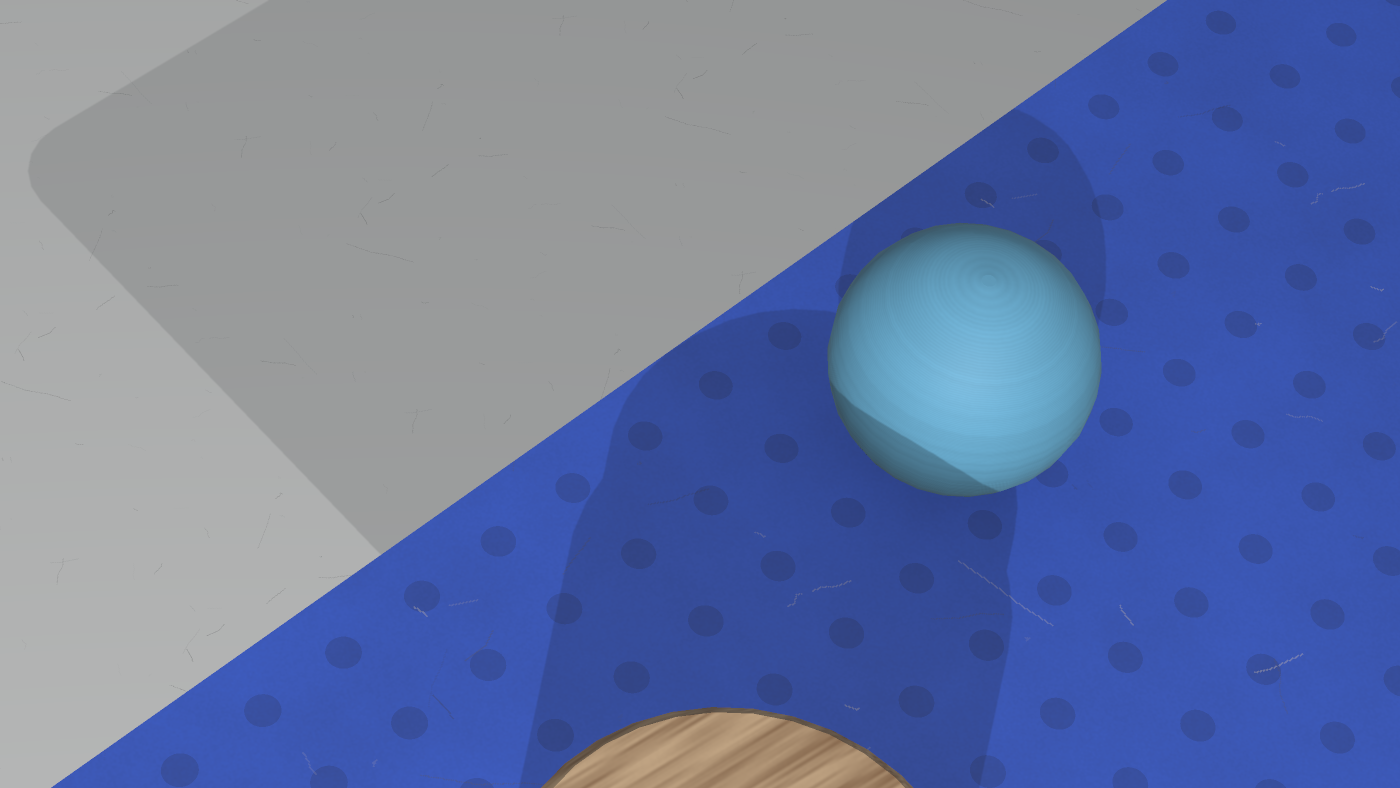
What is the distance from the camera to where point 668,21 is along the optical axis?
1.652m

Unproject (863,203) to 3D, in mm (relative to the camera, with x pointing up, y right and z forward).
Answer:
(93, 80, 1601)

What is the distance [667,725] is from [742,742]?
0.48 inches

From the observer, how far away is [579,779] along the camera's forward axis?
0.518m

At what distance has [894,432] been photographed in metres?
0.663

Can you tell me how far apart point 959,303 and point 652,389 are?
0.263 feet

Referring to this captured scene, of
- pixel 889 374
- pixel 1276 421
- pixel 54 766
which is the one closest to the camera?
pixel 889 374

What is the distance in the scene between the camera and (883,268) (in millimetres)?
669

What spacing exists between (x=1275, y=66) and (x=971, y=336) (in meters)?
0.159

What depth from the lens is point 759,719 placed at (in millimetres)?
527

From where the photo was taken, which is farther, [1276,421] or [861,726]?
[1276,421]

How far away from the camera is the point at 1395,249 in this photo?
74.6cm

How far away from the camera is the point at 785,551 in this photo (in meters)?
0.684

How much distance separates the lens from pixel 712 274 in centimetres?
156.8

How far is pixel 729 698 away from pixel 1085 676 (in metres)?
0.074

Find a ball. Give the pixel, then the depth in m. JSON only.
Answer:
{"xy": [964, 359], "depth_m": 0.653}

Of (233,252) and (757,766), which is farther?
(233,252)

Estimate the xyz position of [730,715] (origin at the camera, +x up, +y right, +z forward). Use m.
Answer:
(-0.052, 0.005, 0.527)
